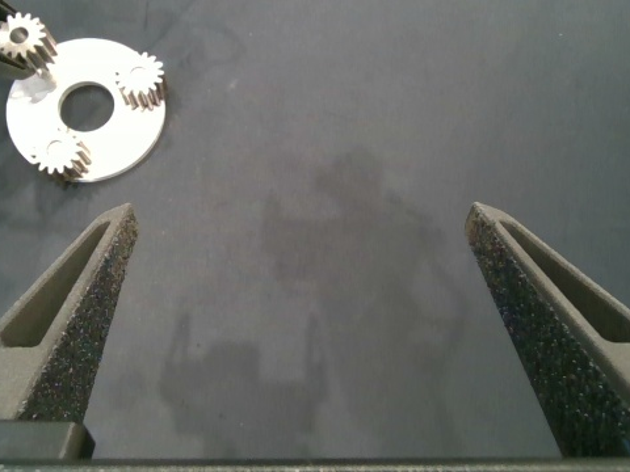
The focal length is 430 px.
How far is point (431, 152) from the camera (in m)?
0.395
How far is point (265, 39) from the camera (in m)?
0.411
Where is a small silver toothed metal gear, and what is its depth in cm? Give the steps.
Pixel: (62, 159)
Opposite edges: (48, 174), (80, 141)
Span in the image = √((80 - 48)² + (174 - 141)²) = 46 px
Physical span ≈ 3.9 cm
Depth = focal length · physical span / span in the image = 430 · 3.9 / 46 = 36.5 cm
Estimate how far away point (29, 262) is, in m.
0.353
